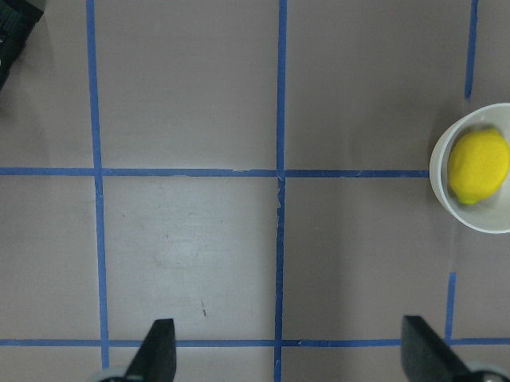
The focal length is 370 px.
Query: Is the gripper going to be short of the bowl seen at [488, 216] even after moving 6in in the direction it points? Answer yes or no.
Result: yes
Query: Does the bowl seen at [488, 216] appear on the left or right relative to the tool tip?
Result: right
